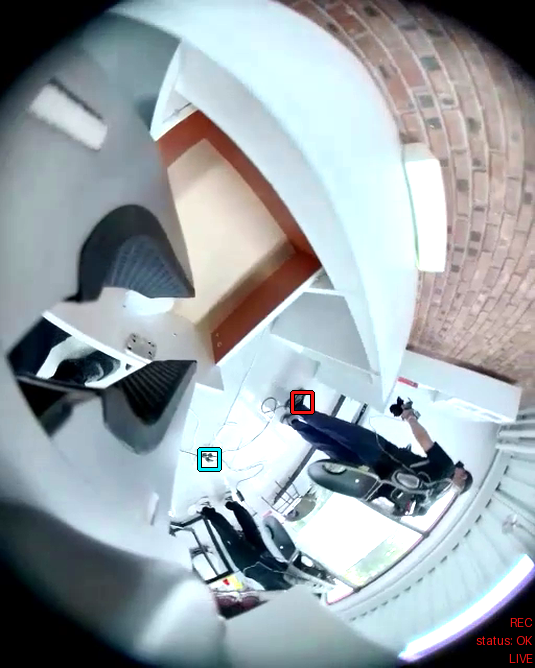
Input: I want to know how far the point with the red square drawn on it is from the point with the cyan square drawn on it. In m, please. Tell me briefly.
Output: Estimated: 0.96 m.
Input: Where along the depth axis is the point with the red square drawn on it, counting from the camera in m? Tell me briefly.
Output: Somewhere near 1.43 m.
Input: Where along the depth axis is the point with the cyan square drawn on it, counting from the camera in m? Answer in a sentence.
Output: It's roughly 0.97 m from the lens.
